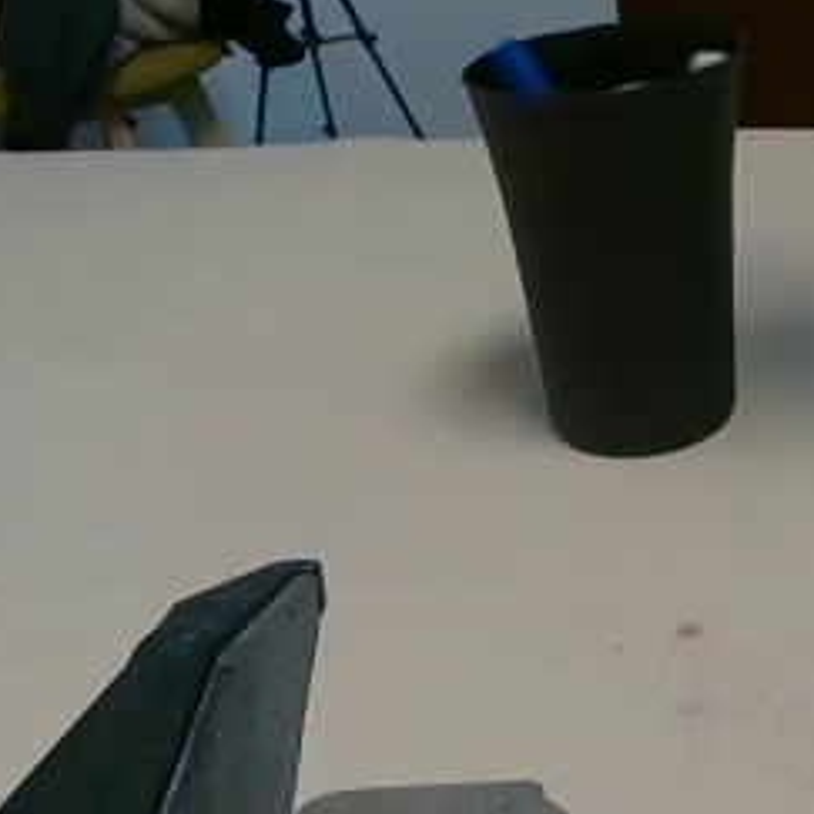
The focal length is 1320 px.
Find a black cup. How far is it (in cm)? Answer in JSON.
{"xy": [611, 165], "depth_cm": 35.2}
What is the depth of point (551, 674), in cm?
31.7
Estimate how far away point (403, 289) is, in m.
0.55
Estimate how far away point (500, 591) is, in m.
0.35
